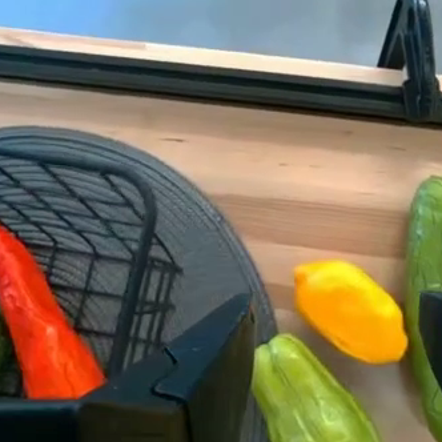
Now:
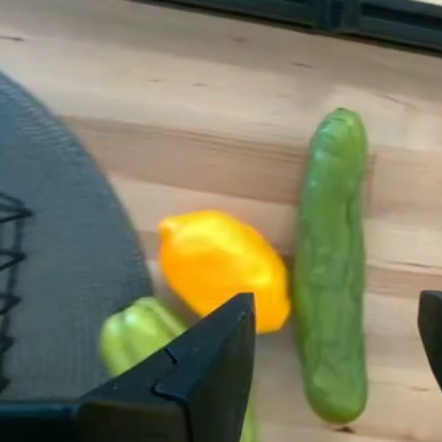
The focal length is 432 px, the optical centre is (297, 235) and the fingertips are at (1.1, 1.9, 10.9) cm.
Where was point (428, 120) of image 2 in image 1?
out of view
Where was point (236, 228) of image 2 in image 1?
[360, 271]
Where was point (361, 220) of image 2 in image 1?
out of view
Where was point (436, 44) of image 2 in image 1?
out of view
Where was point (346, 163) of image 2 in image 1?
out of view
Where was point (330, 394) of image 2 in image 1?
out of view
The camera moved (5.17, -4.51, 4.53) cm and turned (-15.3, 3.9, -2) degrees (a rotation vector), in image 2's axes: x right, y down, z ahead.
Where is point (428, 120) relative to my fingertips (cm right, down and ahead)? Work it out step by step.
Same point in image 1: out of view, so can't triangulate
Estimated depth ≈ 25.1 cm
Right of the camera = (x - centre x) · depth / focal length = (428 - 297) · 25.1 / 432 = 7.6 cm
Down from the camera = (y - centre y) · depth / focal length = (120 - 235) · 25.1 / 432 = -6.7 cm
From the fingertips = (right, down, depth) - fingertips = (7.6, -6.7, 25.1) - (1.1, 1.9, 10.9) = (6.5, -8.6, 14.2) cm
Between the fingers? no
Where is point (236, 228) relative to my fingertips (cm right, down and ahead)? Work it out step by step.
Same point in image 1: (360, 271)
Lens distortion: small
Without the rotation = (360, 271) rotated by (15.3, -3.9, 2) degrees = (331, 156)
Shift in x = 331 - 236 = 95 px
Pixels from centre = 331 - 297 = 34 px
Depth = (focal length · move right - pixels from centre · move ahead) / shift = (432 · 5.17 - 34 · 4.53) / 95 = (2233.44 - 154.02) / 95 = 2079.42 / 95 = 21.9 cm
Right of the camera = (x - centre x) · depth / focal length = (236 - 297) · 21.9 / 432 = -3.1 cm
Down from the camera = (y - centre y) · depth / focal length = (228 - 235) · 21.9 / 432 = -0.4 cm
From the fingertips = (right, down, depth) - fingertips = (-3.1, -0.4, 21.9) - (1.1, 1.9, 10.9) = (-4.2, -2.3, 11.0) cm
Between the fingers? no
